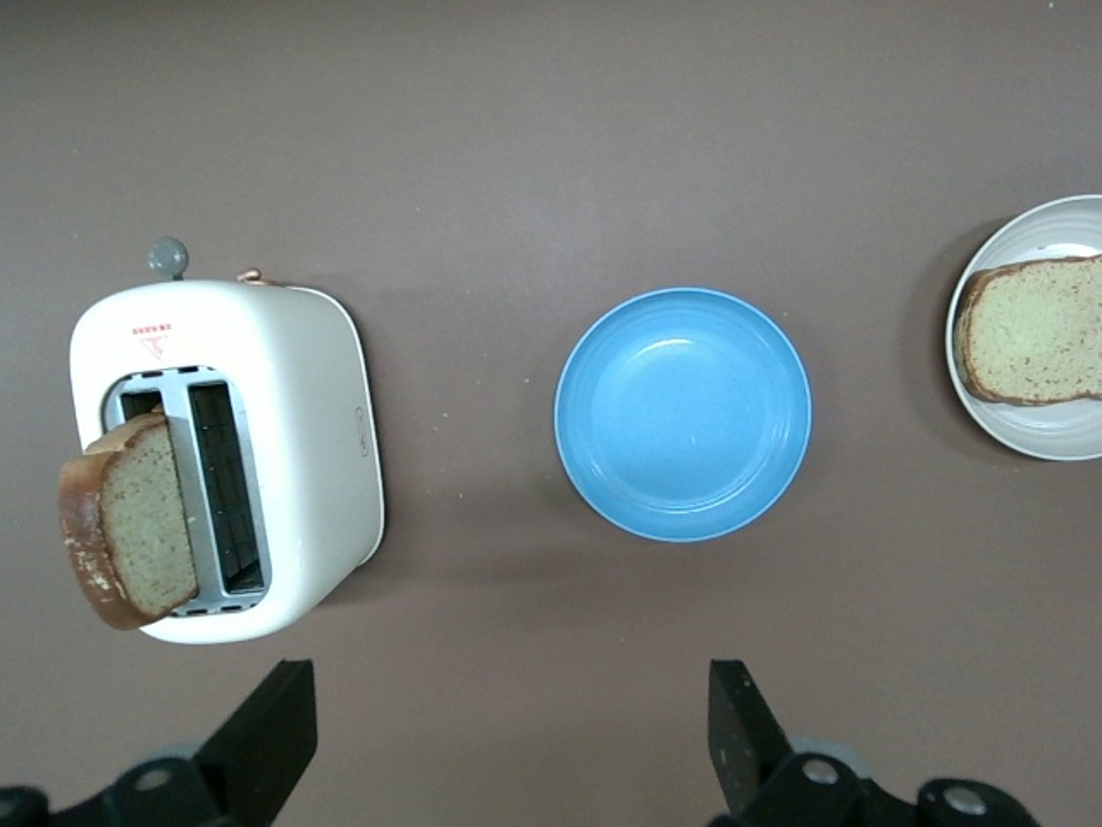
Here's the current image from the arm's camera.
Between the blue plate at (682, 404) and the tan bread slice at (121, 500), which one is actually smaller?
tan bread slice
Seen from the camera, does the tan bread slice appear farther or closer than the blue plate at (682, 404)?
closer
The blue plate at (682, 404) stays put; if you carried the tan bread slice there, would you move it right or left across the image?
right
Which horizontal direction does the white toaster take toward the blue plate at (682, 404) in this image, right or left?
right
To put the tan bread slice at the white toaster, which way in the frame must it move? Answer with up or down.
up
